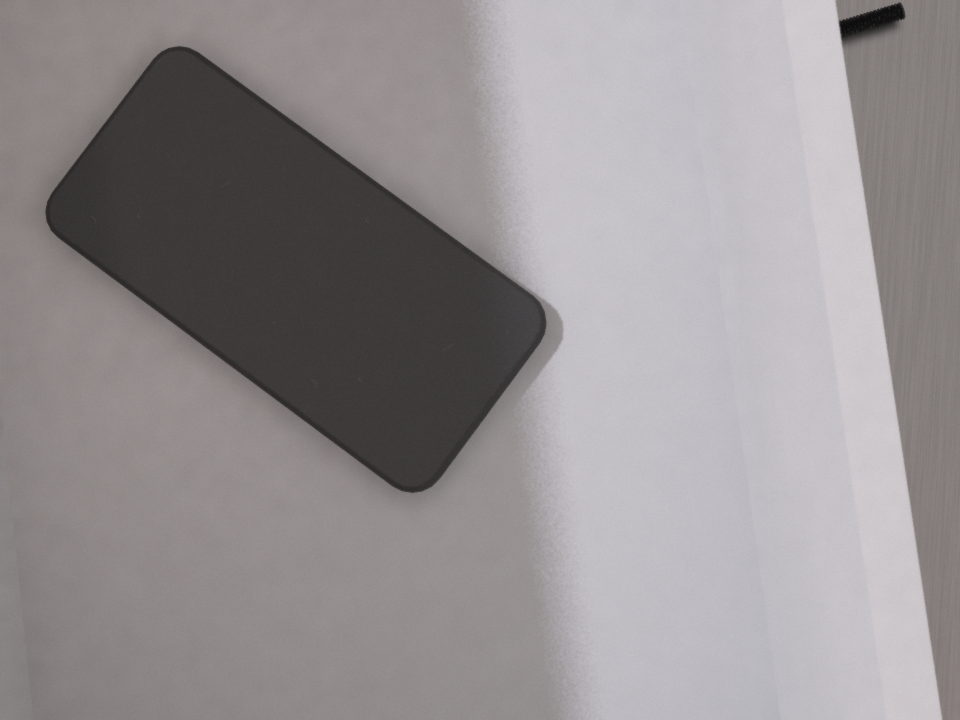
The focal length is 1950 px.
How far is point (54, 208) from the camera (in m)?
0.63
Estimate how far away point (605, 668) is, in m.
0.62
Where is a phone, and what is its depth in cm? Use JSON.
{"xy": [296, 269], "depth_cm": 62.8}
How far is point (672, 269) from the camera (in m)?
0.63
